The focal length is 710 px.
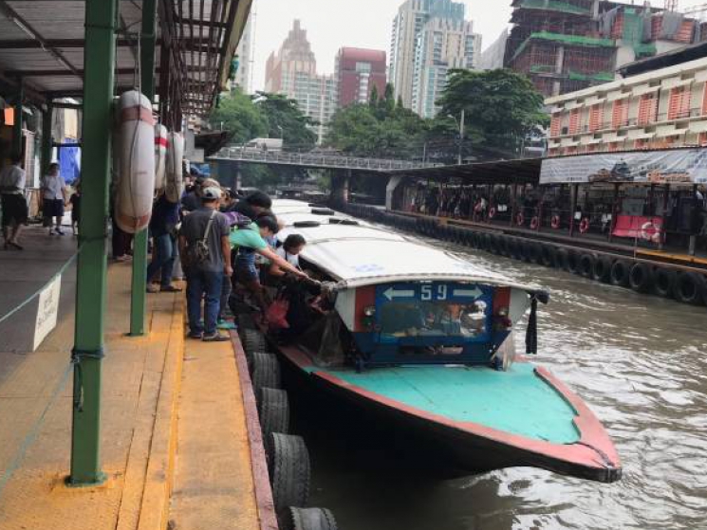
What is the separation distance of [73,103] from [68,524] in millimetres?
15999

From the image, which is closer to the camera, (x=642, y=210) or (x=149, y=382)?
(x=149, y=382)

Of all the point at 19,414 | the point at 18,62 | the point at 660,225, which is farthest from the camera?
the point at 660,225

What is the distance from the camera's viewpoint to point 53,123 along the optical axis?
2131 cm

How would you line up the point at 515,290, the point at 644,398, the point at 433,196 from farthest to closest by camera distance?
1. the point at 433,196
2. the point at 644,398
3. the point at 515,290

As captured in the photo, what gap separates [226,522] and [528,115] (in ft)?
207

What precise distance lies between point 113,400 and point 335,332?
214 cm

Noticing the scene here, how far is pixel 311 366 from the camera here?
614cm

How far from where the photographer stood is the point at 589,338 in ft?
40.4

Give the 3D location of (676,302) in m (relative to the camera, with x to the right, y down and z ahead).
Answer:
(7.76, 0.91, 16.75)

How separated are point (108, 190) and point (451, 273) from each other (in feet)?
11.0

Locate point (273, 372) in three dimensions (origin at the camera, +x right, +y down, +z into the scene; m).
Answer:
(-0.68, 0.92, 6.20)

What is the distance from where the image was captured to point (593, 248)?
879 inches

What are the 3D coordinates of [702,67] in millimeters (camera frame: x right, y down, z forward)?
(19510, -11037, 38881)

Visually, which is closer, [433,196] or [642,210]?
[642,210]

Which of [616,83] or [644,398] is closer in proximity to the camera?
[644,398]

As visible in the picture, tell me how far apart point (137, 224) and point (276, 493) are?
179 cm

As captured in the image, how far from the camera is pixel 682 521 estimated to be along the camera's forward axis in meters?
5.49

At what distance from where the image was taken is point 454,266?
6279 millimetres

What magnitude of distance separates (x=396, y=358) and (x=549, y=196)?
94.8 ft

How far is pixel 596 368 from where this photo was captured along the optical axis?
33.2ft

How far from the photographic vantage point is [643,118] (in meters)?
44.3

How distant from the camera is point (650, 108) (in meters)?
43.7
